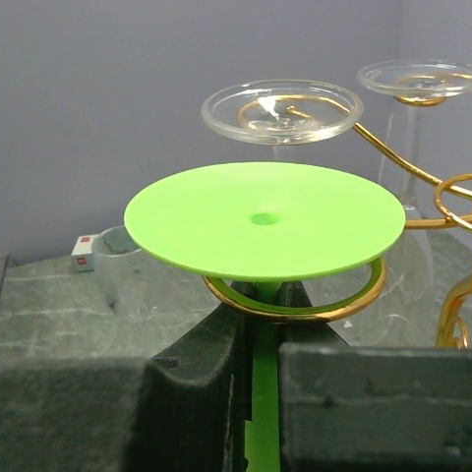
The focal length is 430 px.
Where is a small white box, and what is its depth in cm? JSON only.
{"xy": [82, 253], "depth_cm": 64.4}
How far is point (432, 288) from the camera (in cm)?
60.6
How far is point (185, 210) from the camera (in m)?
0.118
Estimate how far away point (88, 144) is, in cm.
64.8
